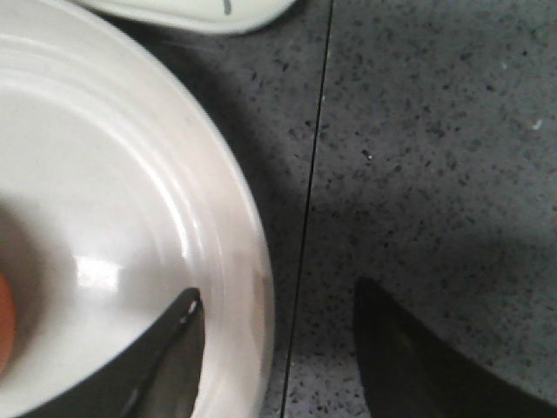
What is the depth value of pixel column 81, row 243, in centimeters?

It's 15.3 centimeters away.

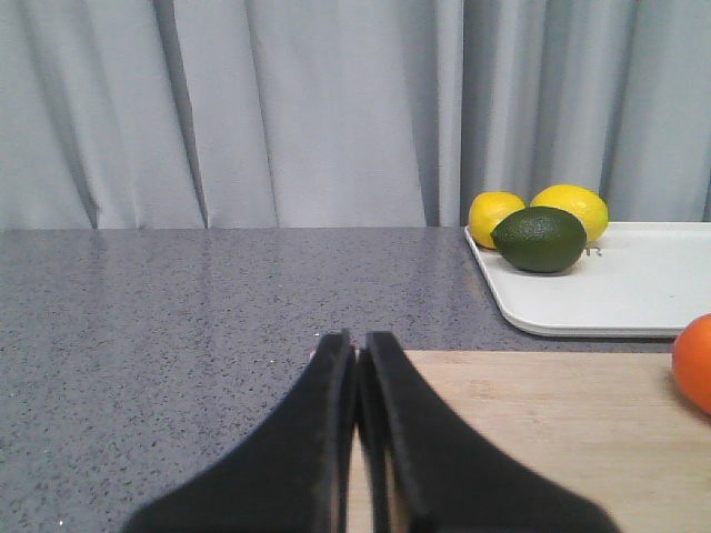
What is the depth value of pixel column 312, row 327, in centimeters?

It's 44.4 centimeters away.

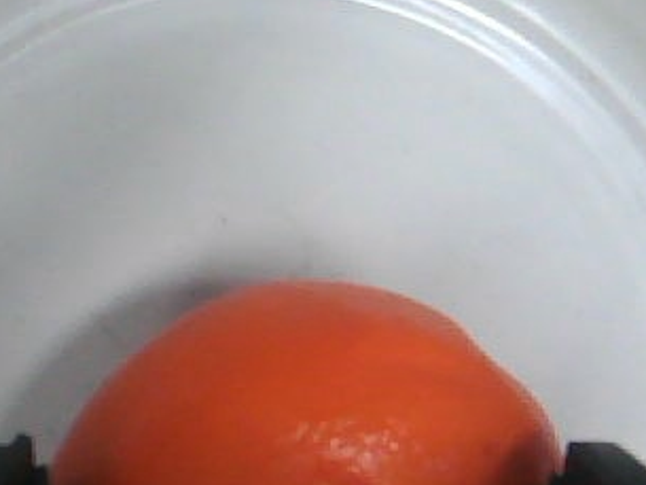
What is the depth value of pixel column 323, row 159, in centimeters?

It's 18.9 centimeters away.

